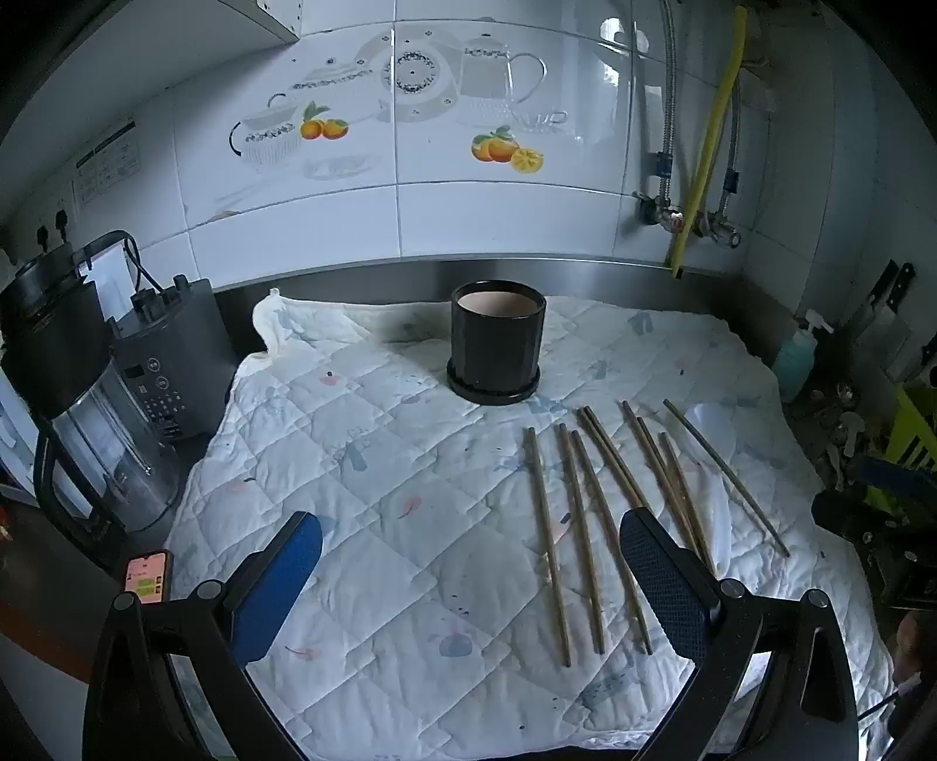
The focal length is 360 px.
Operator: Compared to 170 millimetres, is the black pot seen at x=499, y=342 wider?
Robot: no
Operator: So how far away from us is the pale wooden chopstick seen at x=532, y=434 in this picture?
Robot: 372 millimetres
